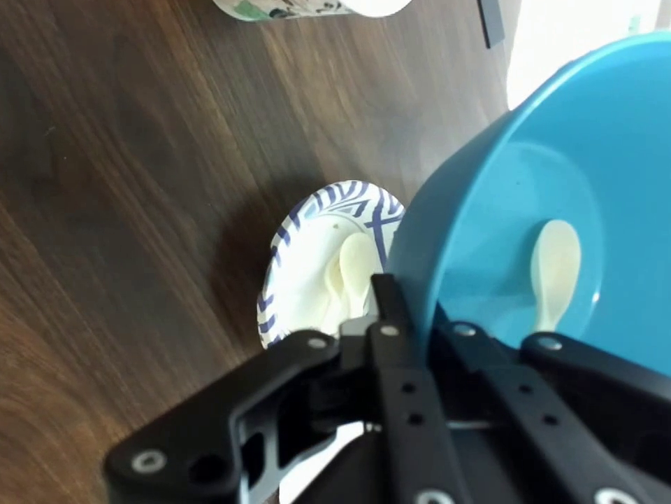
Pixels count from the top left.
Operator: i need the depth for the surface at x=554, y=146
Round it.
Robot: 0.21 metres
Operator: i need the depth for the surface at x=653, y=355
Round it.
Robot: 0.23 metres
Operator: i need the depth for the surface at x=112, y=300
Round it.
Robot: 0.30 metres
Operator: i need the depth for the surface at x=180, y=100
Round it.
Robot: 0.30 metres
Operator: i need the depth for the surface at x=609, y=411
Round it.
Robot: 0.11 metres
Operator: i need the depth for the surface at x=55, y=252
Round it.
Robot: 0.27 metres
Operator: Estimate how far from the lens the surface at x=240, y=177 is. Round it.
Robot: 0.34 metres
